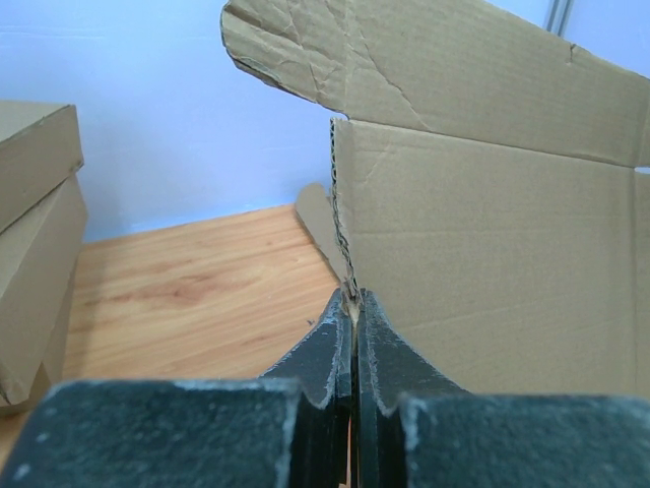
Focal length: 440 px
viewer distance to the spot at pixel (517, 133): 20.4 cm
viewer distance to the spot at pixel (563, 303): 22.2 cm
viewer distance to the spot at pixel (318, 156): 69.5 cm
